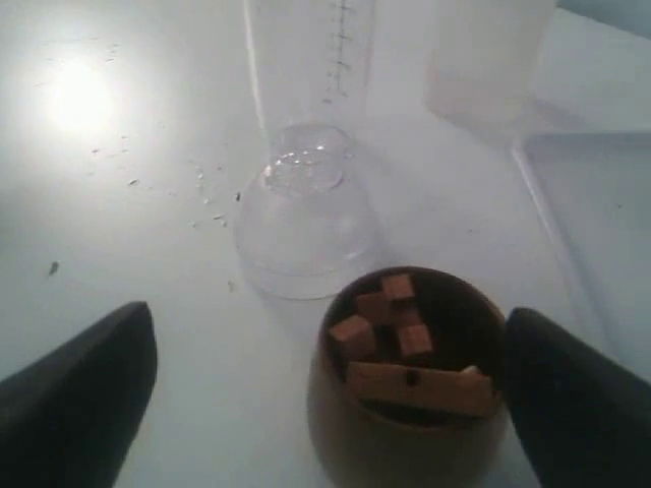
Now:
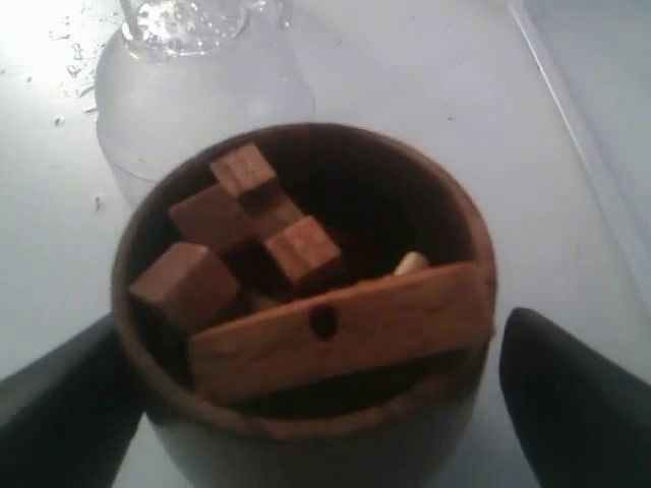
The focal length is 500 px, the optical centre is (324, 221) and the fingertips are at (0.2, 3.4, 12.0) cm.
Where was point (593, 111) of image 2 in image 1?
[575, 230]
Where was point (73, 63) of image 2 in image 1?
[198, 182]
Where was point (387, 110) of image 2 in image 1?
[427, 222]
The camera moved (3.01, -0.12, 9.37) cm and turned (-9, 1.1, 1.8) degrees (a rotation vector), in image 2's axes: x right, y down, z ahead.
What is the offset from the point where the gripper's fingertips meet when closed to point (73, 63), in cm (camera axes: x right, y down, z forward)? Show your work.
Same point in image 1: (198, 182)
Lens distortion: small
Corrected for the turn = (198, 182) rotated by (9, -1.1, -1.8) degrees = (182, 105)
Parallax in x = 182 - 73 = 109 px
Pixels from centre = 182 - 324 = -142 px
Depth = (focal length × move right - pixels from centre × move ahead) / parallax = (500 × 3.01 - (-142) × 9.37) / 109 = (1505 - (-1330.54)) / 109 = 2835.54 / 109 = 26.0 cm
Right of the camera ≈ -12.9 cm
Down from the camera ≈ -8.1 cm
Offset = (right, down, depth) - fingertips = (-12.9, -8.1, 26.0) - (0.2, 3.4, 12.0) = (-13.1, -11.5, 14.0) cm
Is that point where the fingertips would close? no
